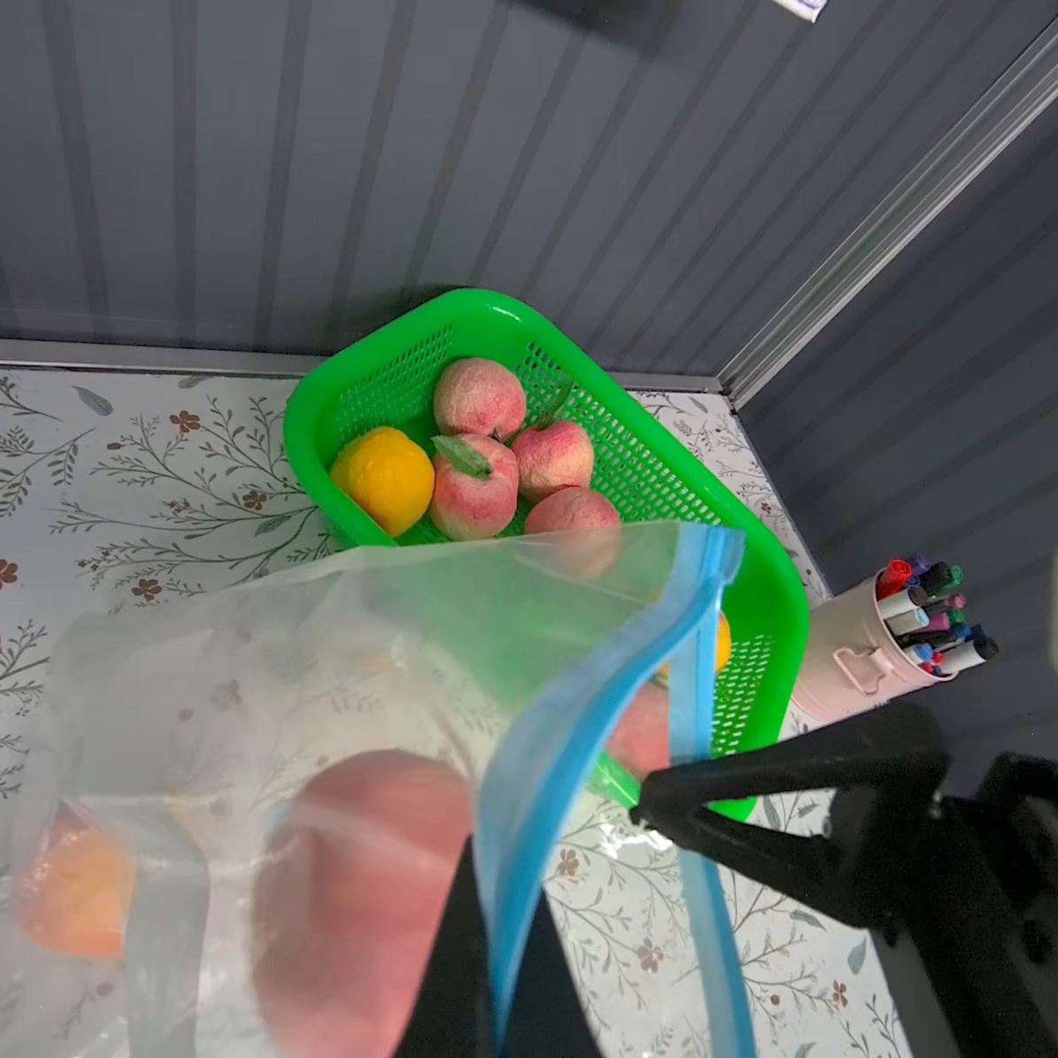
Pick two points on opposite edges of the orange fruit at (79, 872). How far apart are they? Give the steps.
Real span ≈ 6.0 cm
Edges: (65, 953), (89, 823)
Apparent span = √((89 - 65)² + (953 - 823)²) = 132 px
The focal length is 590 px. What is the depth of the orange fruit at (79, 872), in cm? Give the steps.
Depth = focal length · real span / apparent span = 590 · 6.0 / 132 = 26.8 cm
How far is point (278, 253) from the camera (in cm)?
42.7
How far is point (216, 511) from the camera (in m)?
0.41
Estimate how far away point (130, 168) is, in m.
0.35
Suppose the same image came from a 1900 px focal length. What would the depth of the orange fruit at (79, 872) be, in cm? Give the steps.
Depth = focal length · real span / apparent span = 1900 · 6.0 / 132 = 86.4 cm
